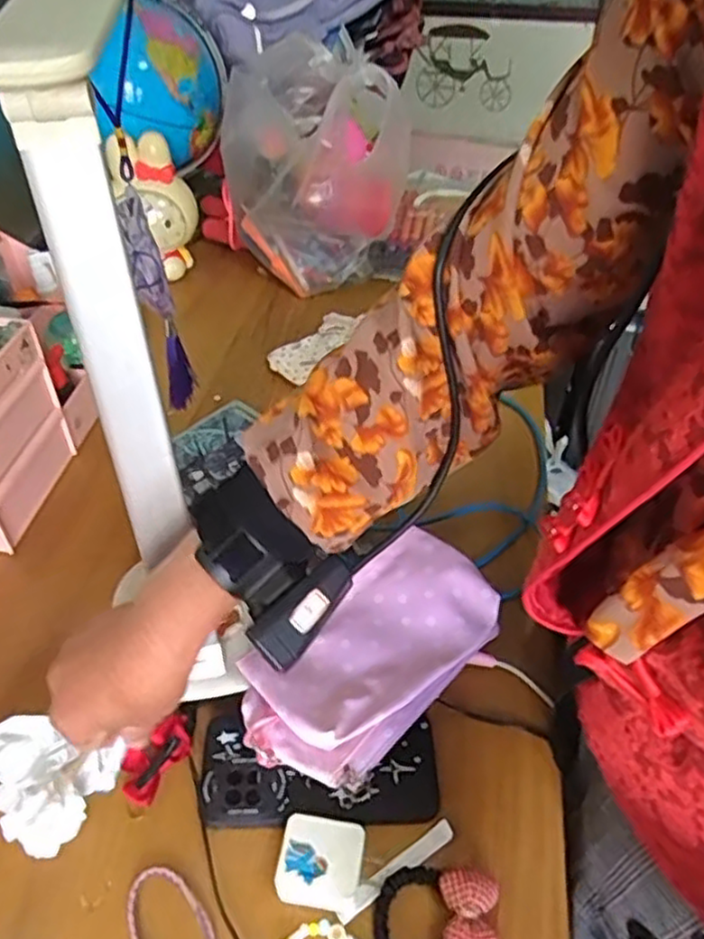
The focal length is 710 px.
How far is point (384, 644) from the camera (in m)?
0.506
